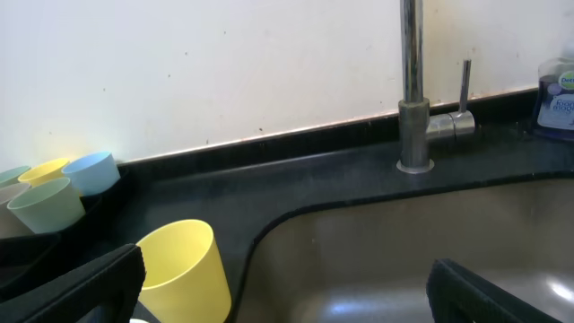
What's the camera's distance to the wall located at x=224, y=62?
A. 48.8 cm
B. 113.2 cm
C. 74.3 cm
A. 48.8 cm

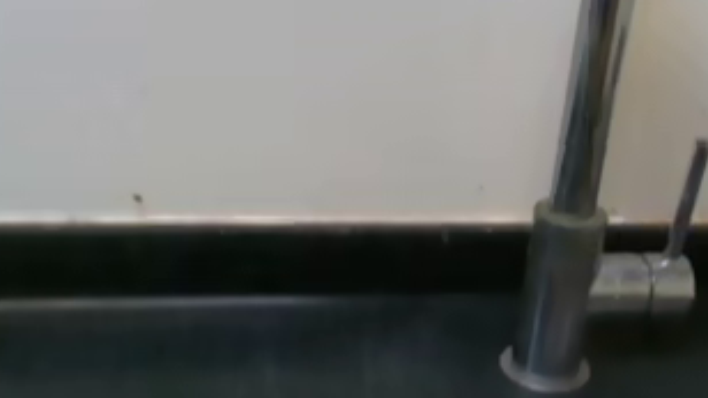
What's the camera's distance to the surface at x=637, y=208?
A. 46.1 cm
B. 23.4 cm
A. 46.1 cm

